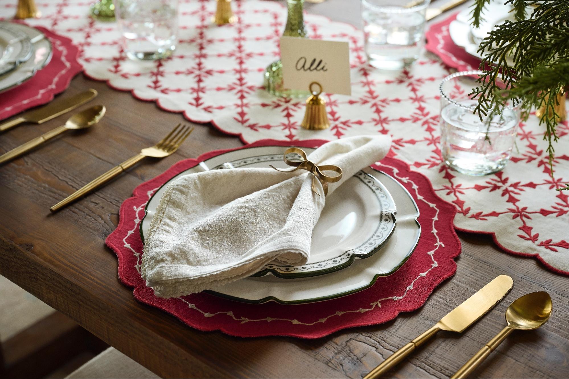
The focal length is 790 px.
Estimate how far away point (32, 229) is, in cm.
86.2
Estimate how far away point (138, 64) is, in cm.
128.7
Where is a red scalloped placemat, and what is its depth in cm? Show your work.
Pixel: (303, 316)
Endpoints: (120, 273), (453, 265)
Size in pixels = sqrt((453 - 120)^2 + (273 - 265)^2) = 333 px
Actual size ≈ 32.5 cm
Distance from the camera = focal length * actual size / size in pixels = 790 * 32.5 / 333 = 77.1 cm
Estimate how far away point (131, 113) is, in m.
1.119
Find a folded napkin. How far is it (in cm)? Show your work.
Pixel: (242, 219)
Endpoints: (141, 270), (389, 146)
Size in pixels = sqrt((389 - 141)^2 + (270 - 146)^2) = 277 px
Actual size ≈ 27.2 cm
Distance from the camera = focal length * actual size / size in pixels = 790 * 27.2 / 277 = 77.6 cm
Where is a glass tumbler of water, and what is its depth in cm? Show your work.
Pixel: (473, 131)
Endpoints: (455, 73), (491, 172)
Size in pixels = sqrt((491 - 455)^2 + (172 - 73)^2) = 105 px
Actual size ≈ 12.6 cm
Distance from the camera = focal length * actual size / size in pixels = 790 * 12.6 / 105 = 94.8 cm
